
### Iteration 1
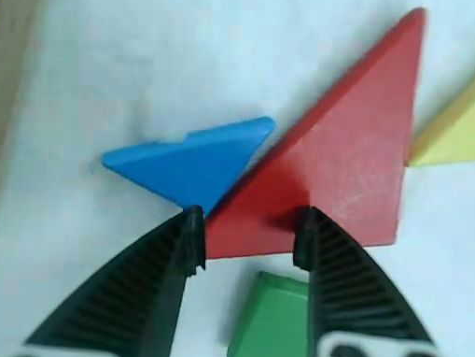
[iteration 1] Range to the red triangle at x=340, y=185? approximately 12.4 cm

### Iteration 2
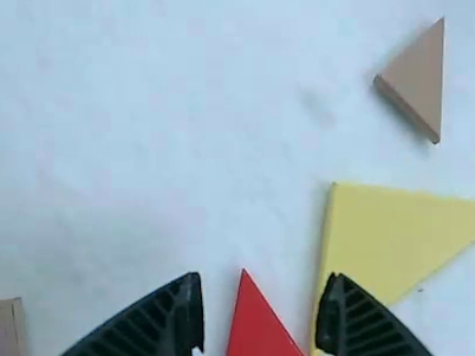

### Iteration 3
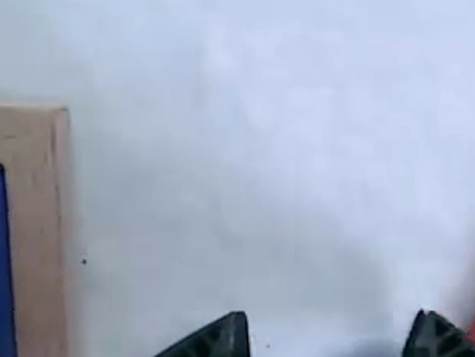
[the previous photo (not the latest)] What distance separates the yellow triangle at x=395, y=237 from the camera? approximately 19.6 cm
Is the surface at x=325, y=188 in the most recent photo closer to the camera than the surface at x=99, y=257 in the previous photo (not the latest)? yep
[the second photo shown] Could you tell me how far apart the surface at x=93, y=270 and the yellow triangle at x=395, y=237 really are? approximately 11.6 cm
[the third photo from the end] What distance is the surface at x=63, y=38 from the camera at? approximately 11.3 cm
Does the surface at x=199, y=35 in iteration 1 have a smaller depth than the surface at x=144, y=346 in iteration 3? yep
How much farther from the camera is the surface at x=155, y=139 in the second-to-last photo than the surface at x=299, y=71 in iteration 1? 9.2 cm
